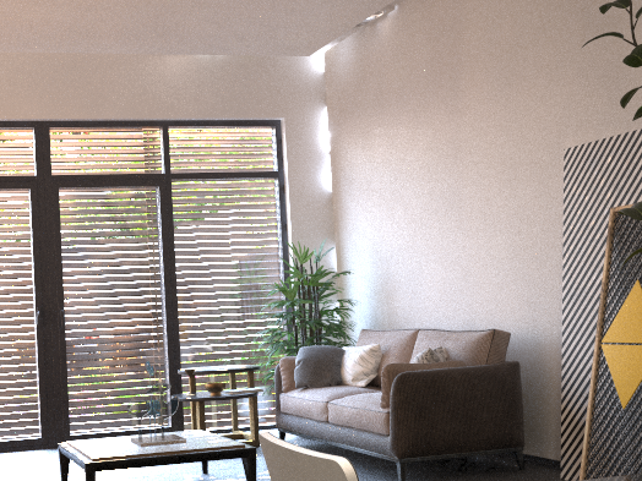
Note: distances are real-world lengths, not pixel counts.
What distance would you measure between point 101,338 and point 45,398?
731 millimetres

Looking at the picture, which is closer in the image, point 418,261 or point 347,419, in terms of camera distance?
point 347,419

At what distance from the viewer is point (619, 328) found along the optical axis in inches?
243

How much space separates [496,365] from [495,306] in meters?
0.76

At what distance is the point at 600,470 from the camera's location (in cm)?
610

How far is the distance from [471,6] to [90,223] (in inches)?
154

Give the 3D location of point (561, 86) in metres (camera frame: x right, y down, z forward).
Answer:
(1.49, -0.96, 6.97)

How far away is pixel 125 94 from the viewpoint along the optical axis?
383 inches

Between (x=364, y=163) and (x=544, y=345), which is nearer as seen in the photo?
(x=544, y=345)

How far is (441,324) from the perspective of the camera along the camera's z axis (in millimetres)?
8512

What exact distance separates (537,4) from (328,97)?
348 centimetres

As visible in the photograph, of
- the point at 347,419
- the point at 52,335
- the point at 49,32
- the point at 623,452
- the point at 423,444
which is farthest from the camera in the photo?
the point at 52,335

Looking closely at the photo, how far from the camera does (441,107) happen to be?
8390mm

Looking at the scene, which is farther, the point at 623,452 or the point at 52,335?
the point at 52,335

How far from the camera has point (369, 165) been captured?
962 cm

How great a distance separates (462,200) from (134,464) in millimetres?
3257

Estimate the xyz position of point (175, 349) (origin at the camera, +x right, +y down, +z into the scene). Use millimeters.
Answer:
(-1324, 996, 9822)

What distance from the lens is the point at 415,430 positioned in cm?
682

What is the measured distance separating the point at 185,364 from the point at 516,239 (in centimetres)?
370

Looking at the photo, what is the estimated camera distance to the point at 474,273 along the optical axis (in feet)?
26.3

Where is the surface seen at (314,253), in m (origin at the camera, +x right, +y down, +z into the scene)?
(-0.07, 0.12, 9.68)

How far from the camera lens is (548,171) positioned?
7.14m

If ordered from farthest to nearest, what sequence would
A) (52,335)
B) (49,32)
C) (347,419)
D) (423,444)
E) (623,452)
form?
(52,335) > (49,32) > (347,419) > (423,444) > (623,452)
